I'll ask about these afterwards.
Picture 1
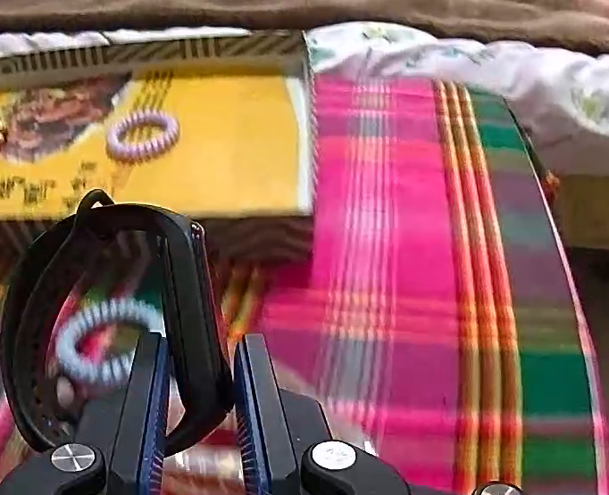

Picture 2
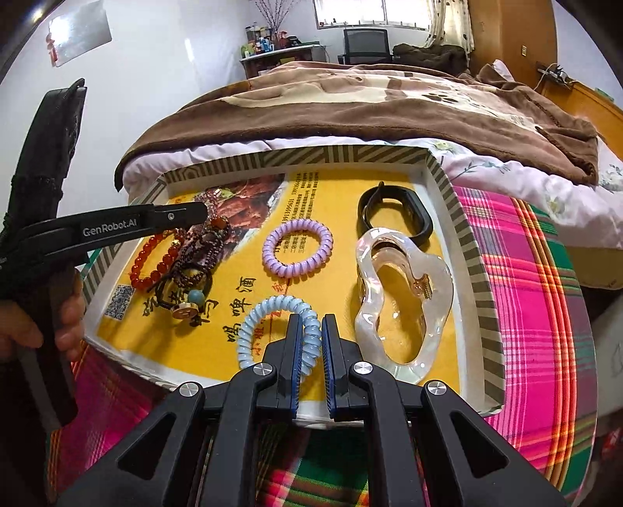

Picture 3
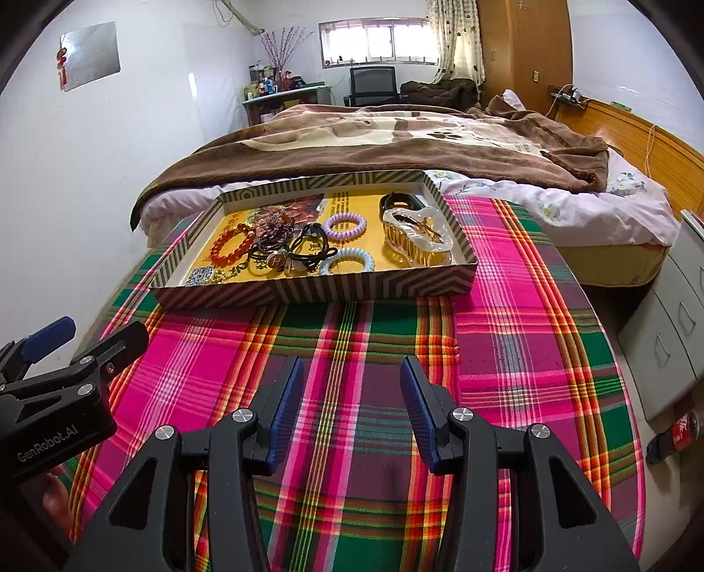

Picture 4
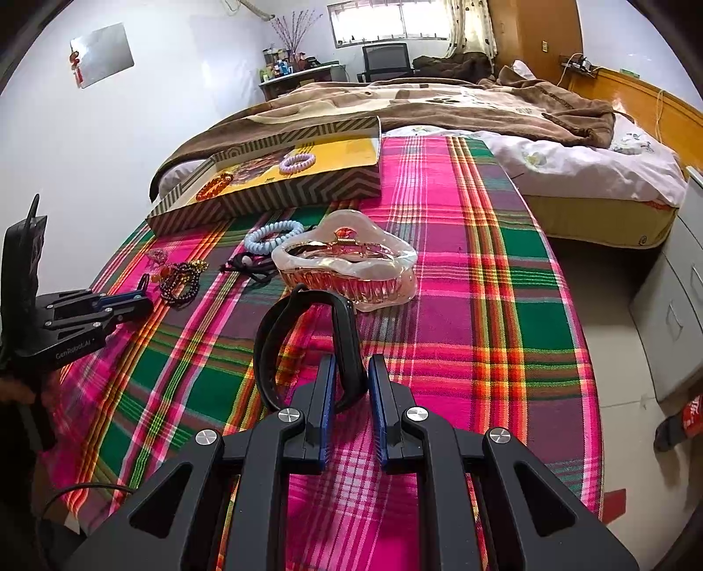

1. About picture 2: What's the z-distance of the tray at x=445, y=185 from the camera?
16.6cm.
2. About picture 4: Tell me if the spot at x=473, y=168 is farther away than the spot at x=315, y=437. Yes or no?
Yes.
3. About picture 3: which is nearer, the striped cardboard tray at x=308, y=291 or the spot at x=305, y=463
The spot at x=305, y=463.
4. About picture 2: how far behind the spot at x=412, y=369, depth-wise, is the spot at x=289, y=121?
39.9cm.
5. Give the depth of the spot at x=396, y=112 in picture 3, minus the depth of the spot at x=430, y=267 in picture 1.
104.1cm.
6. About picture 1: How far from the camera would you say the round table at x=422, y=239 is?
30.7cm.
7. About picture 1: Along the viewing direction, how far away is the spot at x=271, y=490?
7.4cm.
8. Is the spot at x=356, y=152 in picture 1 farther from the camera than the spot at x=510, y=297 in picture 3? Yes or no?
Yes.
